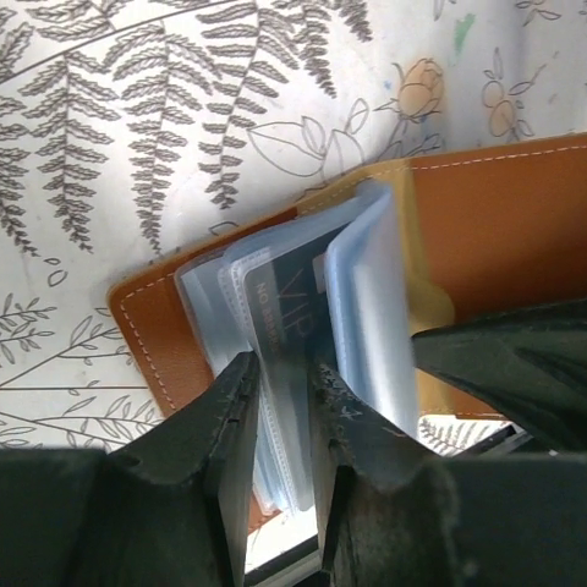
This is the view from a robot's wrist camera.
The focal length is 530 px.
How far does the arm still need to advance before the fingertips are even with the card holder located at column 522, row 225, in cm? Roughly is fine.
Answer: 3 cm
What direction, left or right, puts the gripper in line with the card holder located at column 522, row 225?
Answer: right
